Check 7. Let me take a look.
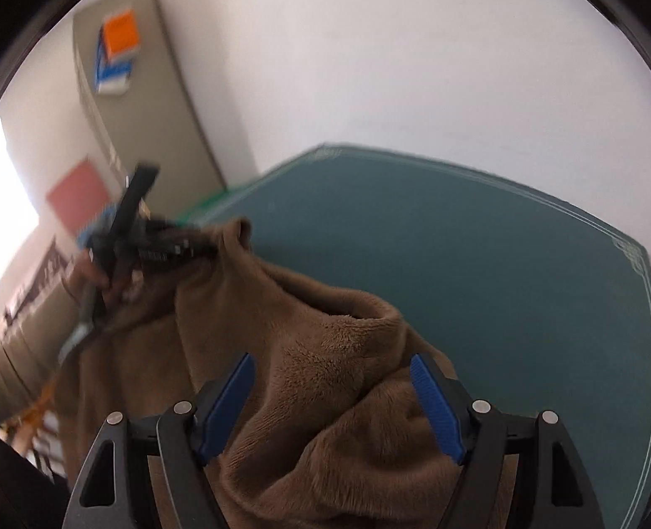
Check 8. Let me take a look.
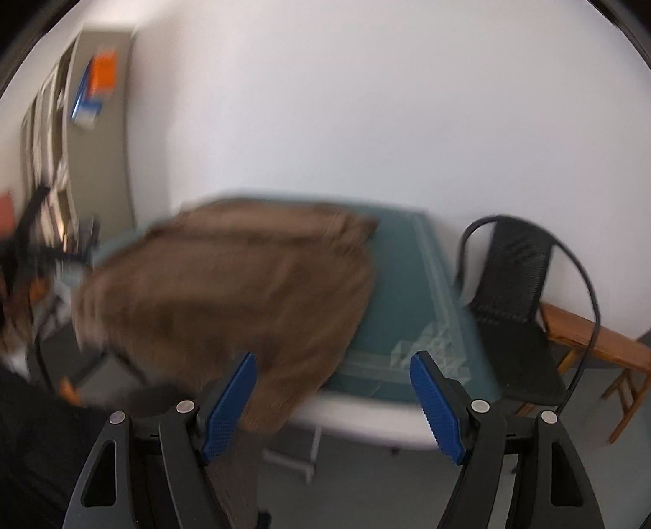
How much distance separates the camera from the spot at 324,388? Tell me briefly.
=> Estimated at 204 mm.
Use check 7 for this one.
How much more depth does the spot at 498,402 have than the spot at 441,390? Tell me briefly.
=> Something like 74 mm.
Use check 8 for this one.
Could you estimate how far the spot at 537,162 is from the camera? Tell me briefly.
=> 641 mm, roughly.
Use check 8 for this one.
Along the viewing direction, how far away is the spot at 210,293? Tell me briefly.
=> About 289 mm from the camera.
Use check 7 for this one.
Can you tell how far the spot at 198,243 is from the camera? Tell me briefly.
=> The camera is 240 mm from the spot at 198,243.
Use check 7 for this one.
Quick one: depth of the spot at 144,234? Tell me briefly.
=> It's about 186 mm away.
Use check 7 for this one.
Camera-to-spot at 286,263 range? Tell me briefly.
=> 312 mm or so.
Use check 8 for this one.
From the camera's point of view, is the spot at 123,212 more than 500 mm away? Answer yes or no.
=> yes
